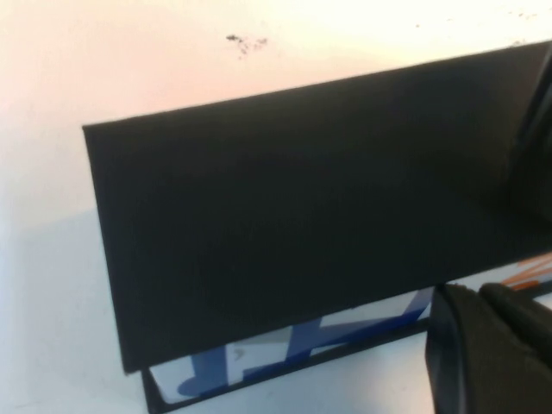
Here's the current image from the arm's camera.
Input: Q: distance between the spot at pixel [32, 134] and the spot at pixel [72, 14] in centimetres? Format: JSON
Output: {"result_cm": 5.8}
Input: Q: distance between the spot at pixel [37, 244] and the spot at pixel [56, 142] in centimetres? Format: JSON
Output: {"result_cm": 3.7}
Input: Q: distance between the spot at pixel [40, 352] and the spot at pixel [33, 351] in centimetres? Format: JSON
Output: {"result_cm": 0.2}
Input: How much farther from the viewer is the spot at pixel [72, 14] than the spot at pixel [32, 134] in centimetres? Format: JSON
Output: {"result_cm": 3.0}
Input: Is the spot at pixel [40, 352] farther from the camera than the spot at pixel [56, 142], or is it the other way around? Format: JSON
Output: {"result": "spot at pixel [56, 142]"}
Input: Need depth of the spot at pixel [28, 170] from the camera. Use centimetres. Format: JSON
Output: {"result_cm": 15.9}
